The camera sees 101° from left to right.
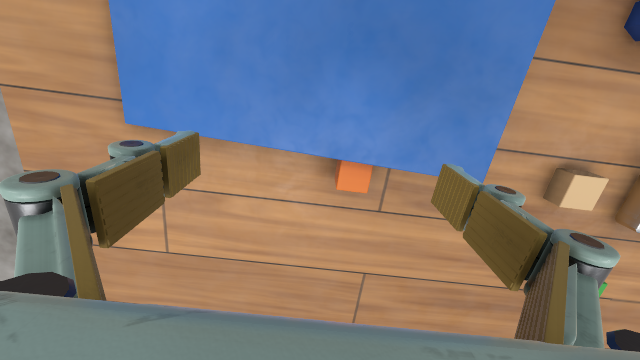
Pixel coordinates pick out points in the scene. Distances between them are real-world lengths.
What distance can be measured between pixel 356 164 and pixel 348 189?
36 mm

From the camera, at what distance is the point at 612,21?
326 millimetres

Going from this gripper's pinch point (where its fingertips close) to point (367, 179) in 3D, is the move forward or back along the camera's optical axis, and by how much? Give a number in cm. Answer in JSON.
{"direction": "forward", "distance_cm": 15.3}

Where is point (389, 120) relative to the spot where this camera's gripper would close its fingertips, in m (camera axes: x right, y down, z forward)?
(0.079, -0.060, 0.109)

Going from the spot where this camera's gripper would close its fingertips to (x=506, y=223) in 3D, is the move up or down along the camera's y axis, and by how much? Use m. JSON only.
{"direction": "down", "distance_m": 0.030}

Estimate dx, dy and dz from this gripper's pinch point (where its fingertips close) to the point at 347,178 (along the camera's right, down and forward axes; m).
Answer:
(0.036, 0.007, 0.153)

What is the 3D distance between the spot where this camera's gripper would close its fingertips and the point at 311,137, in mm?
135

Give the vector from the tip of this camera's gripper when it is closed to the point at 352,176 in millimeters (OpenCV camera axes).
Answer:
(42, 4, 152)

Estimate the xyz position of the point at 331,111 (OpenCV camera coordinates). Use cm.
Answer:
(1.3, -8.0, 31.3)

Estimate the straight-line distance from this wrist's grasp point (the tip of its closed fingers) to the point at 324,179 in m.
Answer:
0.199

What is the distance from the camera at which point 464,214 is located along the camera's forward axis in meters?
0.166

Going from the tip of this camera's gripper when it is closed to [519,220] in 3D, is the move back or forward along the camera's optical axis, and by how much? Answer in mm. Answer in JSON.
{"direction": "back", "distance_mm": 76}

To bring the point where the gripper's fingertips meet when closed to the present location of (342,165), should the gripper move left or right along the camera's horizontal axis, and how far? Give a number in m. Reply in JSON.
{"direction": "right", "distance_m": 0.028}

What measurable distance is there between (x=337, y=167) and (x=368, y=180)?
4.8cm

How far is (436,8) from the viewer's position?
26.5 cm

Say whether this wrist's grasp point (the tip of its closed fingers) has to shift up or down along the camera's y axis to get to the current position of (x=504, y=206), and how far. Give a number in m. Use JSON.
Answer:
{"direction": "down", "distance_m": 0.022}

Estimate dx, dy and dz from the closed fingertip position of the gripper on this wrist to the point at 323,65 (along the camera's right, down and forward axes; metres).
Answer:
(0.003, -0.118, 0.096)

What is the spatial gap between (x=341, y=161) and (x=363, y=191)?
52 mm

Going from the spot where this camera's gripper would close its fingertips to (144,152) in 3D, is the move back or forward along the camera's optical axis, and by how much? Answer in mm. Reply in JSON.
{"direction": "back", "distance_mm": 57}

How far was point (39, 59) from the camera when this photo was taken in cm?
34.0
